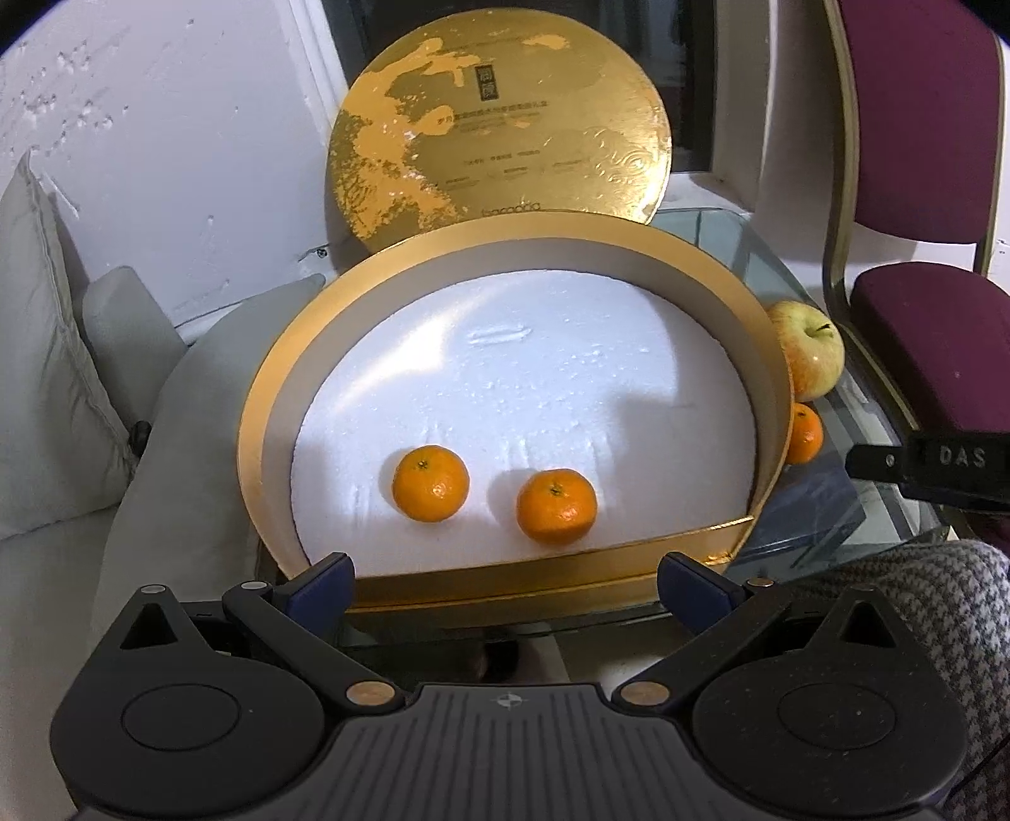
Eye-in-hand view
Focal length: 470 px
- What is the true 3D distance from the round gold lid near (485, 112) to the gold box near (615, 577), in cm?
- about 44.8 cm
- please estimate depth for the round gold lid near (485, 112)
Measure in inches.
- about 15.6 in
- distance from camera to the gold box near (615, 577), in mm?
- about 221 mm
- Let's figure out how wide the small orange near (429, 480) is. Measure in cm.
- about 4.5 cm
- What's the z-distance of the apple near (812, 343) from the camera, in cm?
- about 27.6 cm
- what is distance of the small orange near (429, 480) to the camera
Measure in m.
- about 0.269 m
